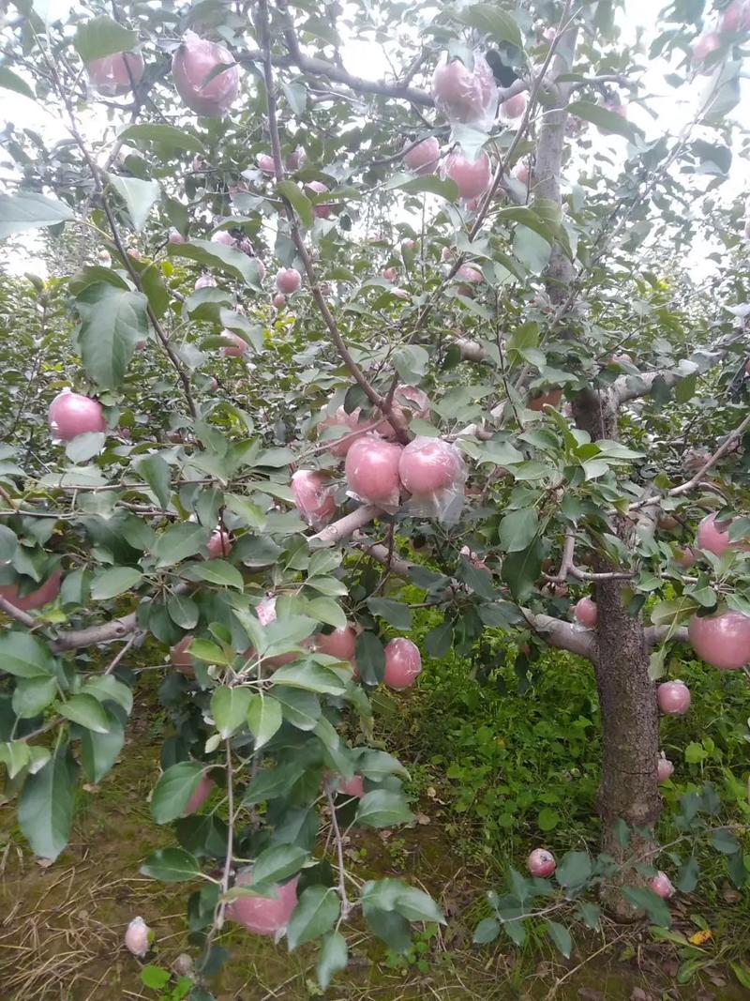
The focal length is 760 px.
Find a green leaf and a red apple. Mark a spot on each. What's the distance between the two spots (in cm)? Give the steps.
Green leaf: pixel (48, 807), depth ≈ 53.2 cm
Red apple: pixel (198, 72), depth ≈ 81.3 cm
Gap in the image plane ≈ 67.7 cm
Depth gap = 81.3 − 53.2 = 28.1 cm
Total distance = √(gap in the image plane² + depth gap²) = √(67.7² + 28.1²) = 73.3 cm
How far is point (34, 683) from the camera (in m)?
0.541
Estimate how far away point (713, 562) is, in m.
0.825
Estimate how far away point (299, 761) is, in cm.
57.9
